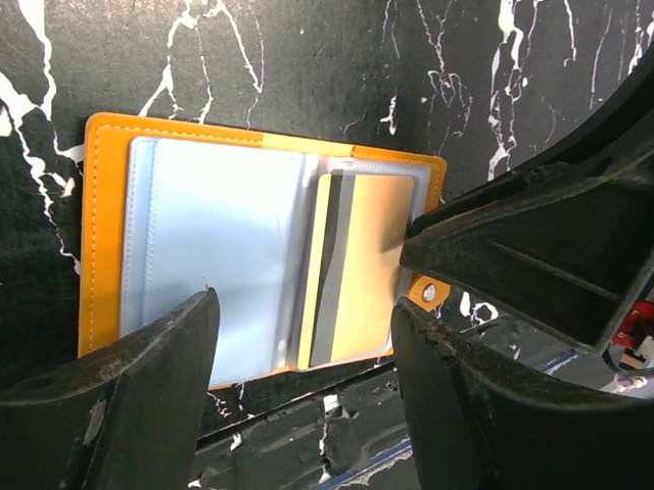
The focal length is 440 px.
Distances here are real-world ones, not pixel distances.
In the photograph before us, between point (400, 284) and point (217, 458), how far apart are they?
12.0 centimetres

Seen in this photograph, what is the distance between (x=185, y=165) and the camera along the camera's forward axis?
148mm

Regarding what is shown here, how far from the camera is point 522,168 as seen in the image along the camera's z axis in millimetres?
183

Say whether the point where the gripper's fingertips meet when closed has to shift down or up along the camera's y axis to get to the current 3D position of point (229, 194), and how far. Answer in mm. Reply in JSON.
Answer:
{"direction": "up", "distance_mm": 38}

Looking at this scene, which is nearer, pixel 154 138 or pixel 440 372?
pixel 440 372

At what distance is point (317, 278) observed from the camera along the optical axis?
186mm

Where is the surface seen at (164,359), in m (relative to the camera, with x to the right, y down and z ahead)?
(-0.035, 0.024, 0.092)

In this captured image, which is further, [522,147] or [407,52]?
[522,147]

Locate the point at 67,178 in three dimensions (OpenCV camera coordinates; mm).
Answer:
(-79, -21, 132)

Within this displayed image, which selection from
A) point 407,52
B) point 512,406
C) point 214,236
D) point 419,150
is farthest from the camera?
point 419,150

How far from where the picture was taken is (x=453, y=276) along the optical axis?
0.183 m

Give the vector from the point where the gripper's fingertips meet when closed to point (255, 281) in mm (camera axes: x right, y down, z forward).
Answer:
(-20, -5, 27)

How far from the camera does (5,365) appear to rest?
0.138 m

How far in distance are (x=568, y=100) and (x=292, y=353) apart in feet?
0.705

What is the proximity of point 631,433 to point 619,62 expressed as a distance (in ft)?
1.012

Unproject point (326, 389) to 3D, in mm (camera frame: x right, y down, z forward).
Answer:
(-1, 76, 231)

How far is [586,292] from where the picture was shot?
0.530 feet

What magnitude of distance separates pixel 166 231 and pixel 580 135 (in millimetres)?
159

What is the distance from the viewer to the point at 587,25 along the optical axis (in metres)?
0.249

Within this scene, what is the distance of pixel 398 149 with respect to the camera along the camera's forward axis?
7.92 inches

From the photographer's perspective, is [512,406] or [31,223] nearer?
[512,406]

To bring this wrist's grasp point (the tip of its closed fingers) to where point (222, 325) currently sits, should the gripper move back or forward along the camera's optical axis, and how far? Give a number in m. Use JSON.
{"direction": "forward", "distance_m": 0.025}

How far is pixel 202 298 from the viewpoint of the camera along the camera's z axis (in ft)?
0.441

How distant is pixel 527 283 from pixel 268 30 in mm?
133

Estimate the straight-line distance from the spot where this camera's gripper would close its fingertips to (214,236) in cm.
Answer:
4.2

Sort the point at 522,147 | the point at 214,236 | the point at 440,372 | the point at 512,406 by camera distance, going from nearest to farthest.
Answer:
the point at 512,406 → the point at 440,372 → the point at 214,236 → the point at 522,147

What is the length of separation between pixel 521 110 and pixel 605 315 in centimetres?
12.9
